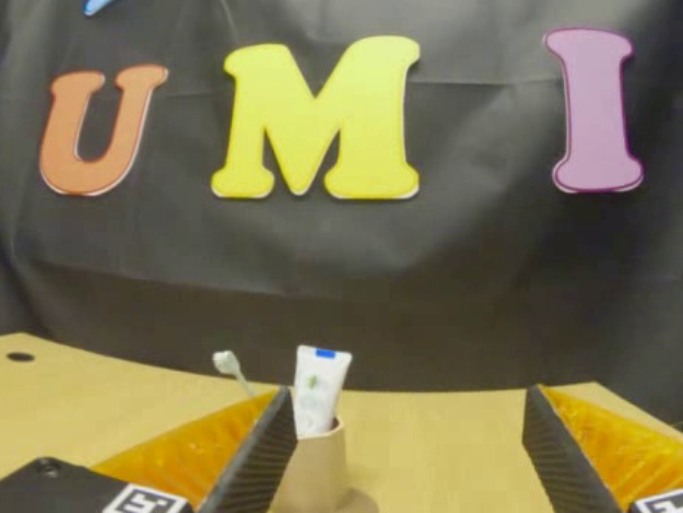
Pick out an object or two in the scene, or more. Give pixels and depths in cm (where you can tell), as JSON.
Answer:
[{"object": "white toothpaste tube", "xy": [319, 387], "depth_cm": 39.1}, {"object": "toothbrush", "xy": [234, 365]}]

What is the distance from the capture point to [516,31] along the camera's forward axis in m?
0.661

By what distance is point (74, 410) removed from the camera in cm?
54.0

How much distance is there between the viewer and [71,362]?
2.413ft

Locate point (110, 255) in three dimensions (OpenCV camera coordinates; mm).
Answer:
(-433, 12, 808)

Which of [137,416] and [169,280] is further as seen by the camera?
[169,280]

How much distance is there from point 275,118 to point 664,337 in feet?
2.502

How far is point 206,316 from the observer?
76.4 centimetres

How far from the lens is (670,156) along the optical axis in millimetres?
594

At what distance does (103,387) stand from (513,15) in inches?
38.10

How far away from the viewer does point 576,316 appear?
0.657m

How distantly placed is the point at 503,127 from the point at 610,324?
39.2 cm

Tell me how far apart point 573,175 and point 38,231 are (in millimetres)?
1030

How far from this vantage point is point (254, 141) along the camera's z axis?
0.757m

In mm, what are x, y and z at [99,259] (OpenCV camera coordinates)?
(-463, 23, 813)

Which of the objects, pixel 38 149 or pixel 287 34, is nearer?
pixel 287 34

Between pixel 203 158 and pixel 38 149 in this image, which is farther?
pixel 38 149

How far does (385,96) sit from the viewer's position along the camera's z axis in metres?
0.710
